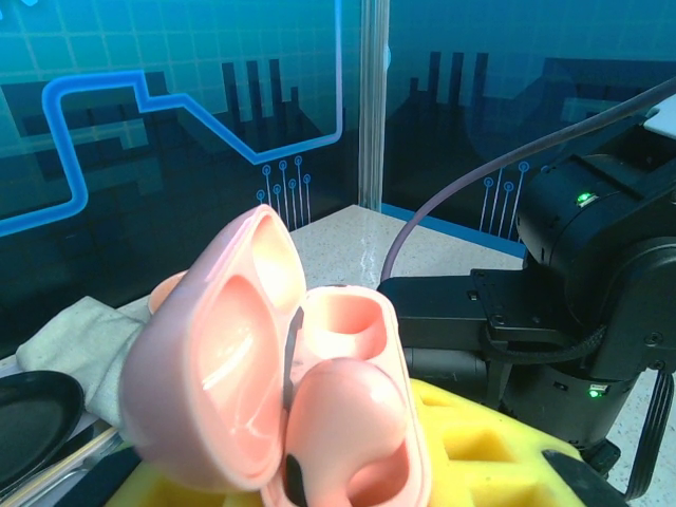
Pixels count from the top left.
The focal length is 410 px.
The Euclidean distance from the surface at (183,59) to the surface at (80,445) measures 463 mm.
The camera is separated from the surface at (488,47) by 653 mm.
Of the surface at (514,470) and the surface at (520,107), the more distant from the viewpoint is the surface at (520,107).
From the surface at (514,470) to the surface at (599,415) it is 156 mm.
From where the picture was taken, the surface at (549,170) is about 193 mm away.
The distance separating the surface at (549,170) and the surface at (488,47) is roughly 563 mm.
